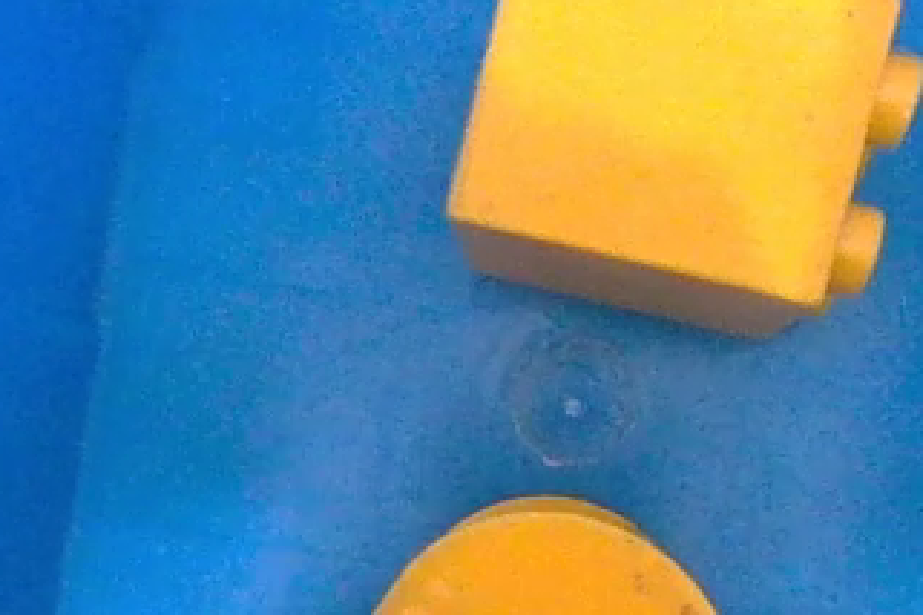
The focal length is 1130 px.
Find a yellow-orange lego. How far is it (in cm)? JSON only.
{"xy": [685, 104], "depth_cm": 11.1}
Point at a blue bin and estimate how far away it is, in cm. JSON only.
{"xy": [15, 354], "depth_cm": 13.1}
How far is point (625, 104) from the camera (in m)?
0.111
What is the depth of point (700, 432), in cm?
14.2
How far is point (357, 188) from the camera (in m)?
0.145
